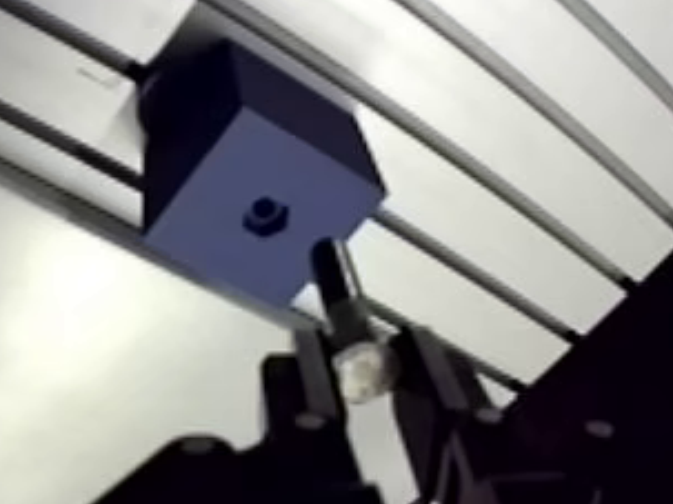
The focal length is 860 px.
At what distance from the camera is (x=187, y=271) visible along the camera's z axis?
441 mm

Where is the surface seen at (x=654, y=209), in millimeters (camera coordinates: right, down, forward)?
(190, -26, 484)

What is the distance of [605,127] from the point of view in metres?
0.44

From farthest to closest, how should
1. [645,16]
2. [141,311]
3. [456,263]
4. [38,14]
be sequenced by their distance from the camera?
[456,263], [141,311], [645,16], [38,14]

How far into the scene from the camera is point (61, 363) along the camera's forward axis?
0.46 m

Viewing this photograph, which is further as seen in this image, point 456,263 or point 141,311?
point 456,263

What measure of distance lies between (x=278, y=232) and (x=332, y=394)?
0.21 m

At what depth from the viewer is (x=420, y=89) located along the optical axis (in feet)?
1.34

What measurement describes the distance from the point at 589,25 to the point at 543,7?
35 mm

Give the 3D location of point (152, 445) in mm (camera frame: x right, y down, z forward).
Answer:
(-112, 119, 508)

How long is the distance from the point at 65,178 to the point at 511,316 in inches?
10.67

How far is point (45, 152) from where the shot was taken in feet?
1.29

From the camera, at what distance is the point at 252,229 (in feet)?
1.17

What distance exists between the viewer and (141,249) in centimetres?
42.8

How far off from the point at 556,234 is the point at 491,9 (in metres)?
0.15

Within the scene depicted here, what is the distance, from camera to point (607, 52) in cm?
41.1

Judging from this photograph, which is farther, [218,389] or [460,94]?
[218,389]

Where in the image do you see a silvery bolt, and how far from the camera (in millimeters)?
(340,314), 183 millimeters
